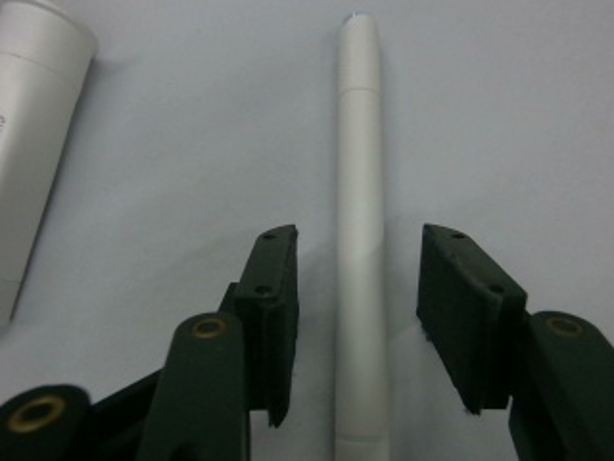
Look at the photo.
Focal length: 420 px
What depth would a depth sensor at the camera report for the white pen seen at 361,193?
Options: 3.4 cm | 6.2 cm | 1.8 cm | 11.4 cm
11.4 cm
At what distance from the camera does the spot at 83,331 appear?
Options: 11.7 cm | 20.4 cm
11.7 cm
Between the white pen seen at 361,193 and the spot at 348,114, how far is it?
Options: 1.2 cm | 2.5 cm
2.5 cm
Range to the spot at 490,93?
Options: 12.8 cm | 20.2 cm
12.8 cm
If I'm looking through this camera, how far away is the spot at 75,350?
Options: 37.4 cm | 20.8 cm | 11.5 cm
11.5 cm
distance from camera to the spot at 348,114?
Options: 12.2 cm | 25.3 cm
12.2 cm
